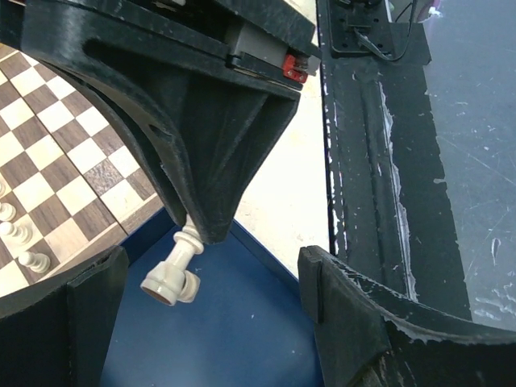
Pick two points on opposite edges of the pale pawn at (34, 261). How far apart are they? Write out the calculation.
Physical size ≈ 2.5 cm
Endpoints: (19, 260), (50, 264)
Apparent size = √((50 - 19)² + (264 - 260)²) = 31 px
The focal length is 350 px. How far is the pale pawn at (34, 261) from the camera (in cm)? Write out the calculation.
Depth = focal length · physical size / apparent size = 350 · 2.5 / 31 = 28.2 cm
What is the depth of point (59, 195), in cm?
32.0
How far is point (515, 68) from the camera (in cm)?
38.5
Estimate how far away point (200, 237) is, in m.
0.17
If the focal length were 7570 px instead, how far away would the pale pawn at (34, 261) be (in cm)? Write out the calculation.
Depth = focal length · physical size / apparent size = 7570 · 2.5 / 31 = 610.5 cm
